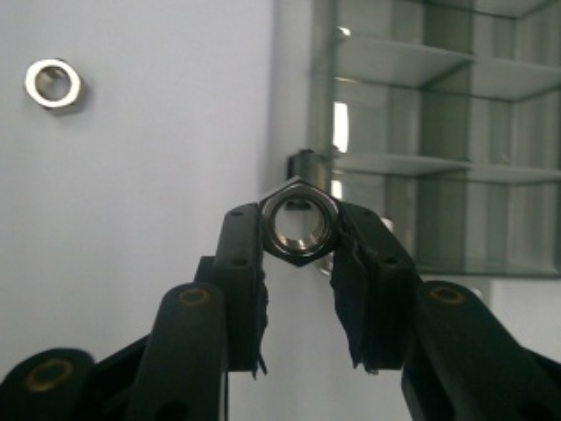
Question: At what distance from the camera does the loose nut at pixel column 53, row 83 appear, in inches? Write numbers in words.
Answer: Seven inches

Question: Measure pixel column 253, row 118 to the steel hex nut at pixel column 298, row 227, straight line. Give it in inches. Write numbers in words.
Answer: Two inches

Question: What depth does the camera see the steel hex nut at pixel column 298, row 227 at, in inches? Write numbers in words.
Answer: Eight inches

